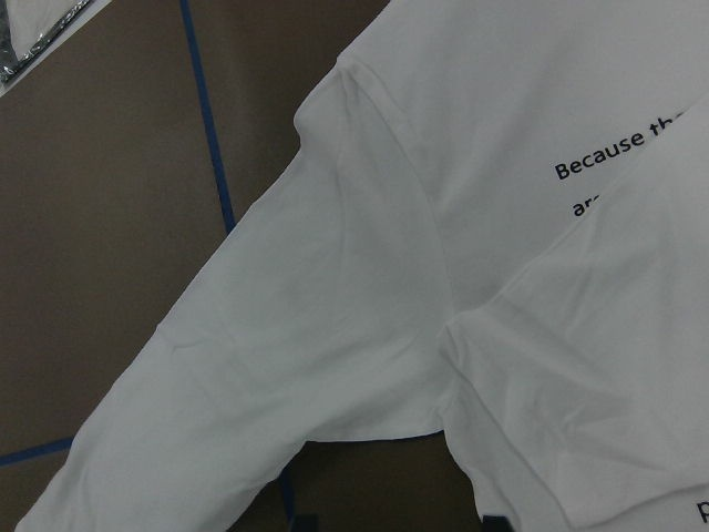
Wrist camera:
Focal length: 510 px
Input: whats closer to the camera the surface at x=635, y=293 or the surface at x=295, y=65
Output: surface at x=635, y=293
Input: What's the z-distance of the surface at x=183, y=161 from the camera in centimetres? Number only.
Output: 43.5
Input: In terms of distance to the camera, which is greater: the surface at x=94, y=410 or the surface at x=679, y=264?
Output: surface at x=94, y=410
